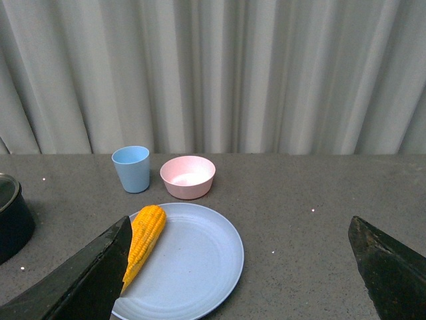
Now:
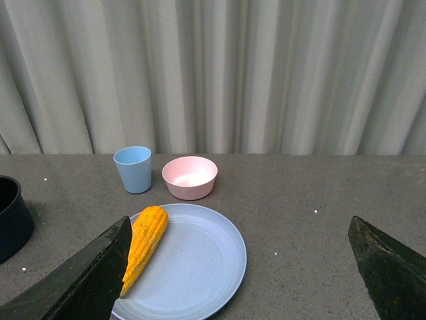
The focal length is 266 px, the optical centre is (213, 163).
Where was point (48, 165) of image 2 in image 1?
[46, 165]
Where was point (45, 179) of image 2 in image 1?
[44, 179]
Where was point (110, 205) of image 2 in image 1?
[108, 204]
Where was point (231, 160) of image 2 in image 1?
[229, 159]
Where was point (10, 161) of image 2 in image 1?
[9, 161]
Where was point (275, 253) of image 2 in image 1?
[273, 252]
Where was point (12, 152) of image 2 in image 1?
[10, 152]
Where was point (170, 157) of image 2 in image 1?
[168, 157]
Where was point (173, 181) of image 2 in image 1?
[171, 181]
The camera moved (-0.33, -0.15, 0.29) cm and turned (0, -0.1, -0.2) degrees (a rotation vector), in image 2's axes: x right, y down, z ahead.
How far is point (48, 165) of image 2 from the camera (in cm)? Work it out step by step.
In image 1: (46, 165)
Lens distortion: small
Corrected for the turn = (46, 165) rotated by (0, 0.1, 0.2) degrees = (47, 164)
Parallax in x = 47 - 48 = -1 px, too small to triangulate
Depth ≈ 67.7 cm
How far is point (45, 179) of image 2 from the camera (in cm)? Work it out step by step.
In image 1: (44, 179)
Lens distortion: small
Corrected for the turn = (44, 179) rotated by (0, 0.1, 0.2) degrees = (45, 178)
Parallax in y = 178 - 179 = -1 px, too small to triangulate
Depth ≈ 62.4 cm
